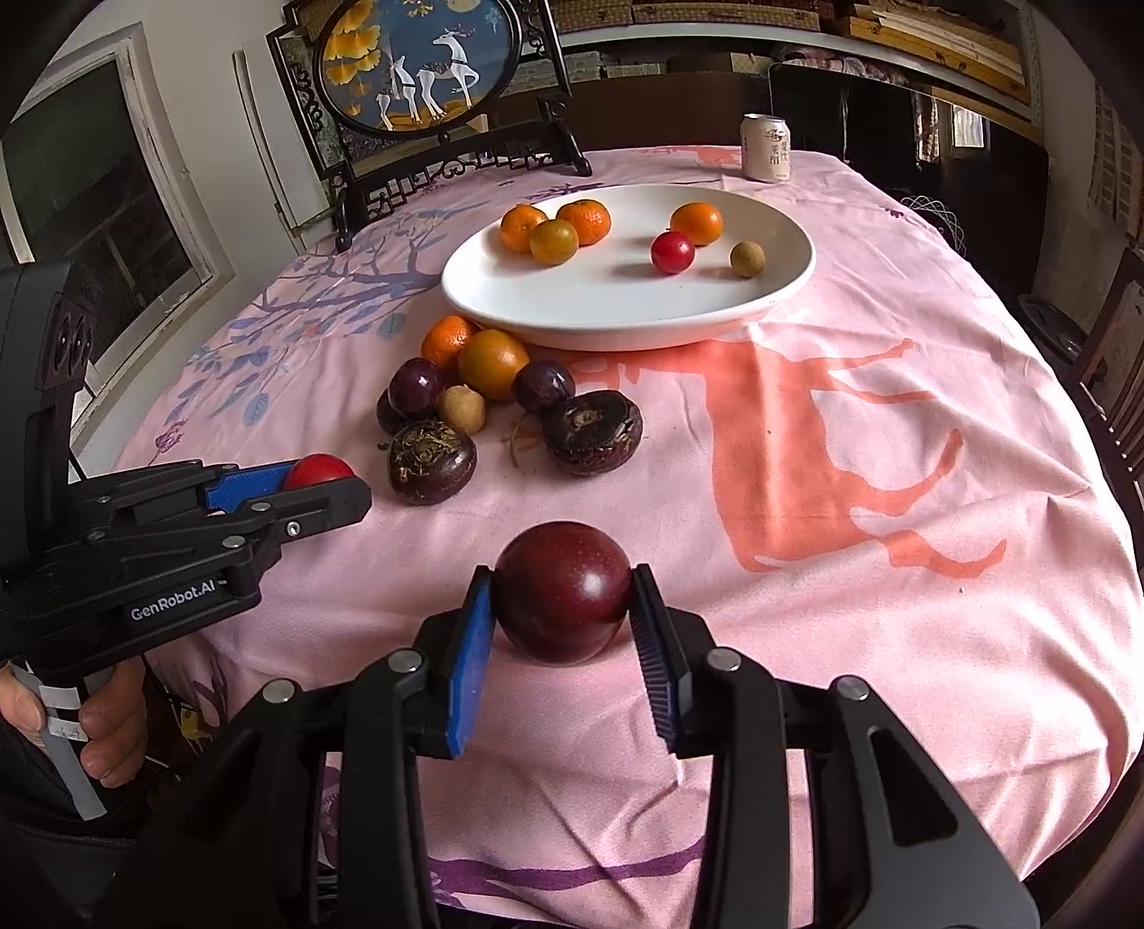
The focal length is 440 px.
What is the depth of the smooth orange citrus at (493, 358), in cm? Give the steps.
Actual span ≈ 3.2 cm
Opposite edges: (477, 391), (506, 333)
Span in pixels = sqrt((506 - 477)^2 + (391 - 333)^2) = 65 px
Distance from the camera = focal length * actual span / span in pixels = 440 * 3.2 / 65 = 21.7 cm
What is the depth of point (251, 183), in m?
0.963
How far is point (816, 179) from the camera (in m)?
0.417
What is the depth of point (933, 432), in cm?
15.5
